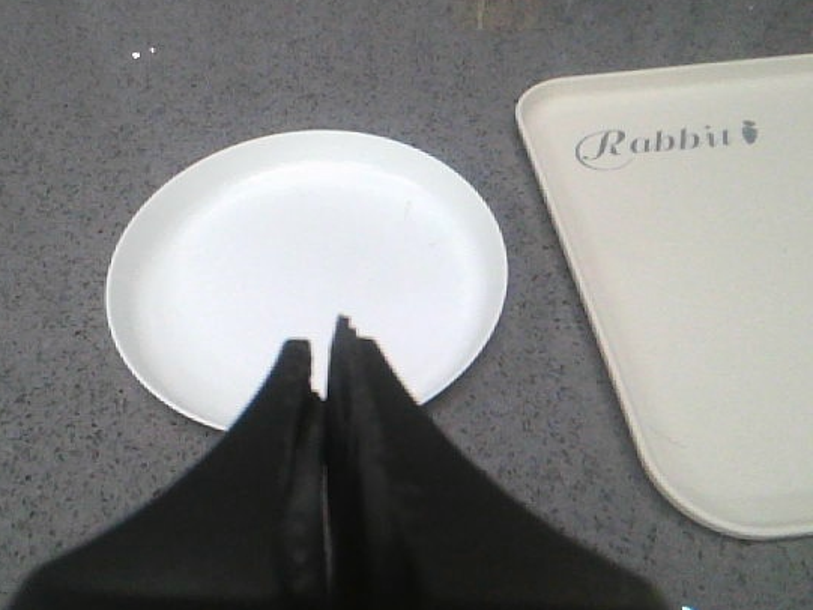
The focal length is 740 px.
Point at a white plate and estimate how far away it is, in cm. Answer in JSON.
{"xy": [287, 233], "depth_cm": 38.3}
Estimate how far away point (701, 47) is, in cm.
46.6
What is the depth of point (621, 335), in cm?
31.9
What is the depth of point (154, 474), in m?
0.30
